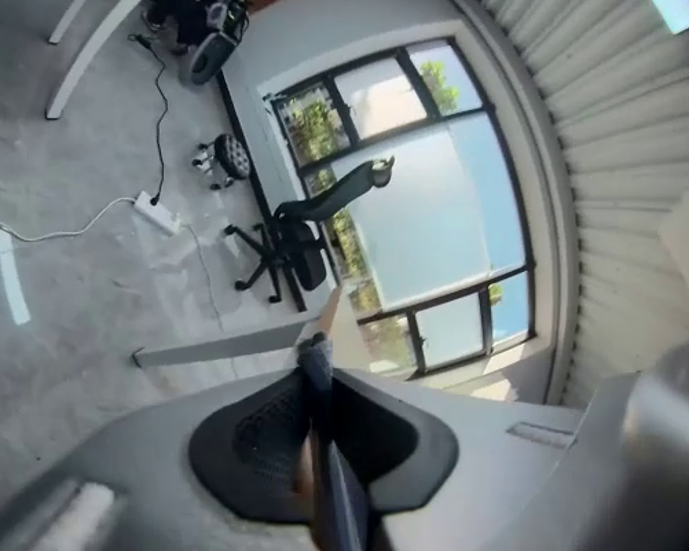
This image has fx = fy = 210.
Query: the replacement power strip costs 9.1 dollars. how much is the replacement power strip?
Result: the replacement power strip costs 9.1 dollars.
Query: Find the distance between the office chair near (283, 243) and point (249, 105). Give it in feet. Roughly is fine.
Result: 5 feet
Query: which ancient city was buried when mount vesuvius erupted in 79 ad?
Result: pompeii was buried by the eruption of mount vesuvius in 79 ad.
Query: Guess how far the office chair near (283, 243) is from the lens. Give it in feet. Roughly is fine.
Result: 4 feet
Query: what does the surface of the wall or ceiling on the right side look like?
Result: it's pale and ribbed, with lots of parallel ridges.
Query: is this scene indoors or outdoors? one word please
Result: indoors
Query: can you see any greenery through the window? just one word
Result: yes
